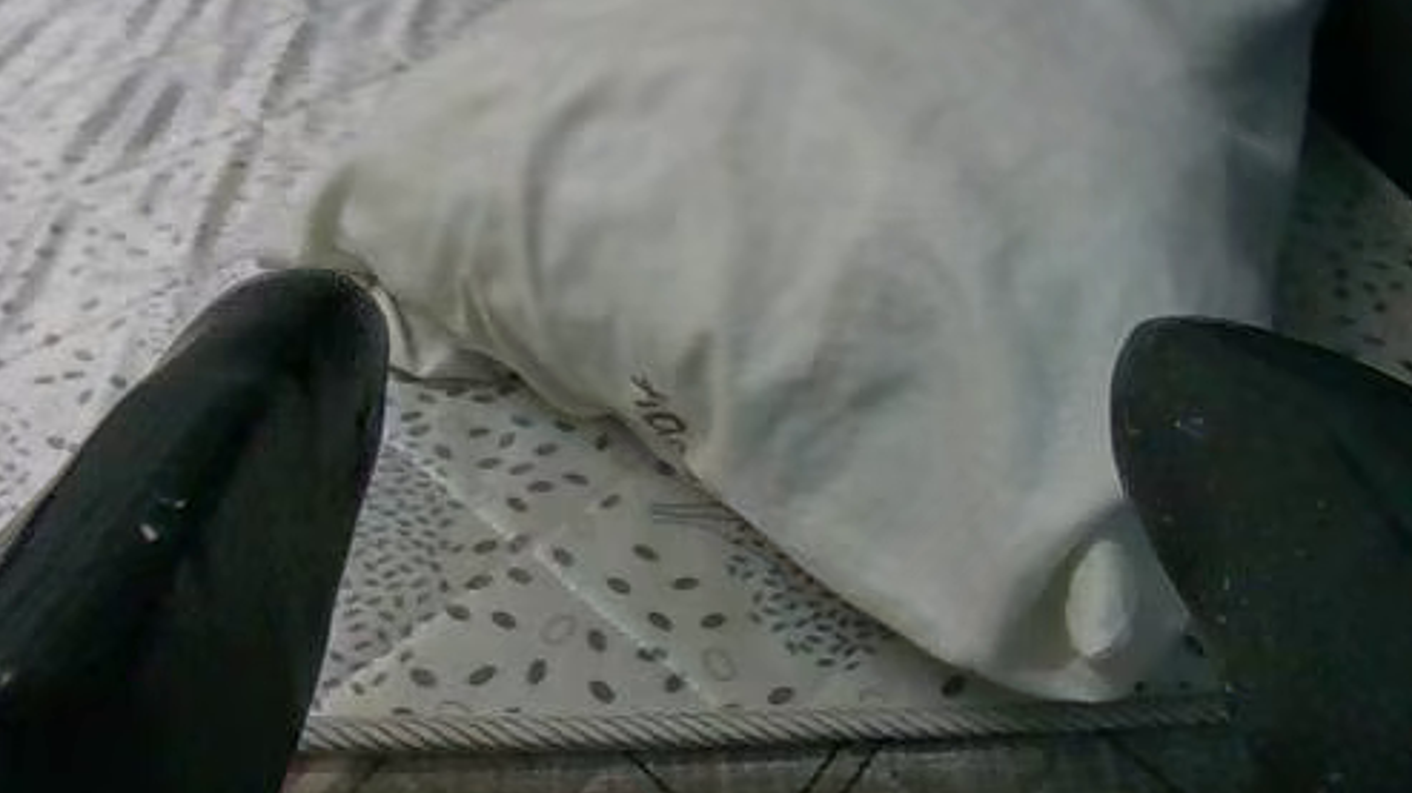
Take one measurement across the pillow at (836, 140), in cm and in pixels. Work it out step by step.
Real size ~ 28.7 cm
Edges: (460, 35), (1276, 264)
Size in the image = sqrt((1276 - 460)**2 + (264 - 35)**2) = 848 px
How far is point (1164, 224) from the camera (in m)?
0.303
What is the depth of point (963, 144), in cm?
32.4
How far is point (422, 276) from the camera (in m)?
0.407
